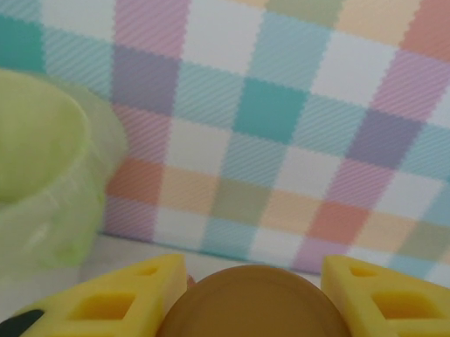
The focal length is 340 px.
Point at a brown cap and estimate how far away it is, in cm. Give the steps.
Pixel: (247, 308)
Endpoints: (171, 308), (335, 308)
Apparent span = 335 − 171 = 164 px
True span ≈ 3.6 cm
Distance = focal length × true span / apparent span = 340 × 3.6 / 164 = 7.5 cm
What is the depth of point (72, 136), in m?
0.38
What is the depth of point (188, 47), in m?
0.43
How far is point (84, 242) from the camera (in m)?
0.33
